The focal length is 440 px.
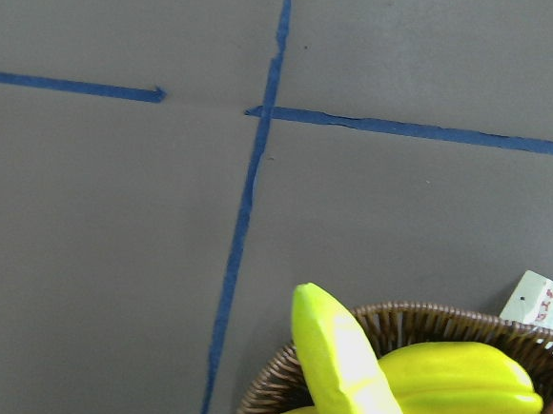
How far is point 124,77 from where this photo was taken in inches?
14.65

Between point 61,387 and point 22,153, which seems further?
point 22,153

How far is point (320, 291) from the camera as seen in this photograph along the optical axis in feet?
0.810

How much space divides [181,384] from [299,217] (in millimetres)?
153

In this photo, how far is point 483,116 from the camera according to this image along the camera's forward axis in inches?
13.04

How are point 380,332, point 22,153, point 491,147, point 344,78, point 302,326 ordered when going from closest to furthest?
point 302,326, point 380,332, point 491,147, point 344,78, point 22,153

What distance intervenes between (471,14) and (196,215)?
265 mm

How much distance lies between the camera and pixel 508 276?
0.312 metres

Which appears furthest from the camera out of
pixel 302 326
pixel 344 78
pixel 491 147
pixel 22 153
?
pixel 22 153

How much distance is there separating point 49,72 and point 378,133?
0.288m

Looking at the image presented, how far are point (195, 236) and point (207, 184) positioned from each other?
4.2 cm

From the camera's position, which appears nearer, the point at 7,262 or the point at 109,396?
the point at 109,396

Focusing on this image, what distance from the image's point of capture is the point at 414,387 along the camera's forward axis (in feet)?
0.819

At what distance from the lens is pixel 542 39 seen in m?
0.335

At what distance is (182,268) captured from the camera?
0.342m

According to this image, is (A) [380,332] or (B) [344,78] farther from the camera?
(B) [344,78]

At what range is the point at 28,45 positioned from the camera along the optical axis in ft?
1.275

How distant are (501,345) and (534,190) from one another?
0.383ft

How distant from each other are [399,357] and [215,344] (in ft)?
0.444

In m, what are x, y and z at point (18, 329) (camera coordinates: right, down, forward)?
(-0.207, 0.099, 0.350)

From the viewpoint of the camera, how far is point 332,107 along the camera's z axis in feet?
1.135

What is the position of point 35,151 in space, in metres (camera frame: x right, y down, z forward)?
(-0.206, -0.047, 0.372)

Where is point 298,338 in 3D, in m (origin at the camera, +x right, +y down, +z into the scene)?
(0.012, 0.072, 0.241)
